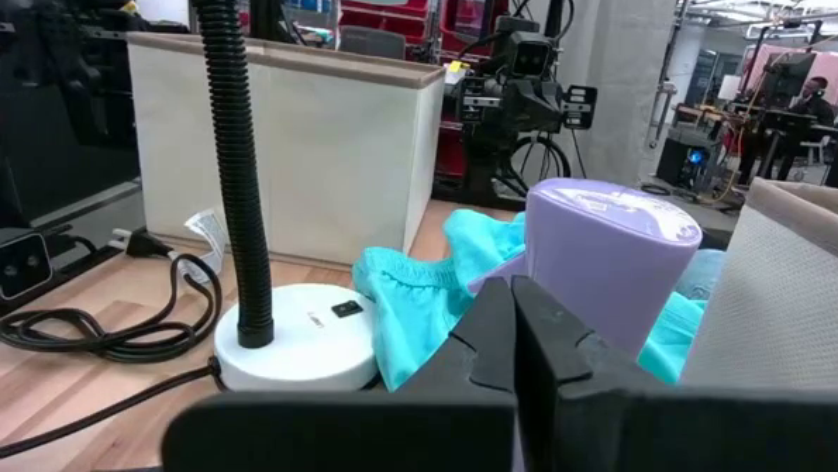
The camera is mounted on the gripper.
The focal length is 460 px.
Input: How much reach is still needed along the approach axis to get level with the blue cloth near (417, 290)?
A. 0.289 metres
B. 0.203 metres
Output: A
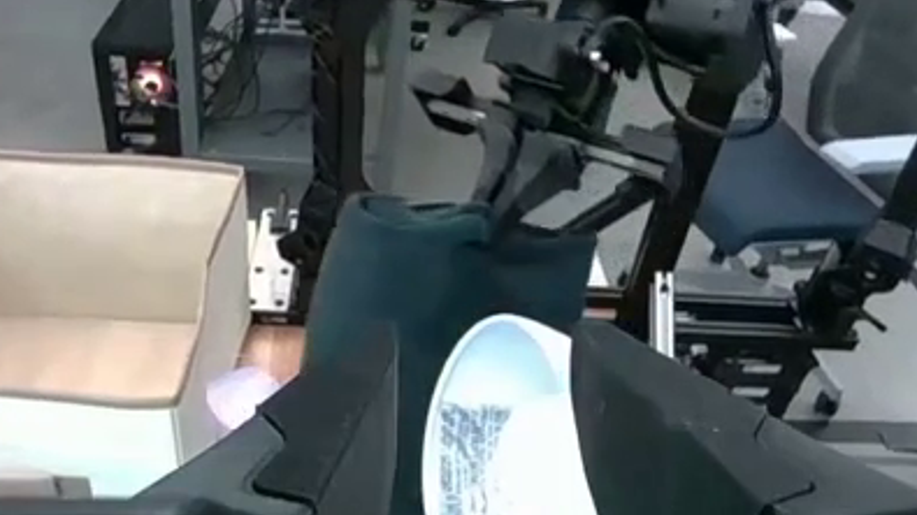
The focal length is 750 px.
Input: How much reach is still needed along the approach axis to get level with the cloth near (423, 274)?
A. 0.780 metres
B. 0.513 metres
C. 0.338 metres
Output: C
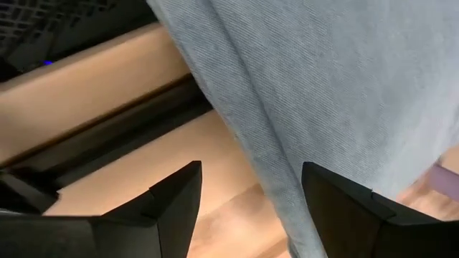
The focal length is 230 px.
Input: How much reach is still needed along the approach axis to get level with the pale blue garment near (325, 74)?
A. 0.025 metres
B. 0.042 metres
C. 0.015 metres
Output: C
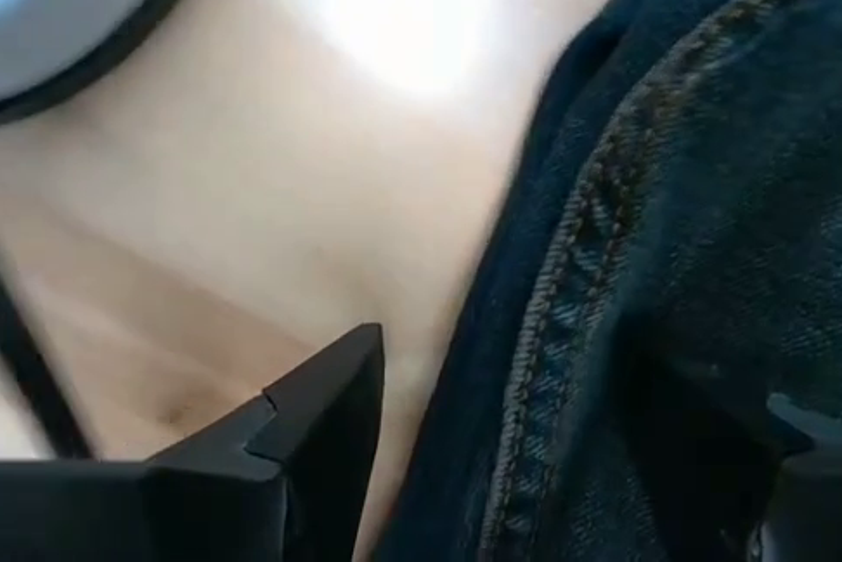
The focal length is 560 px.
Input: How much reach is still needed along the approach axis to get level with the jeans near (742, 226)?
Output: 0.005 metres
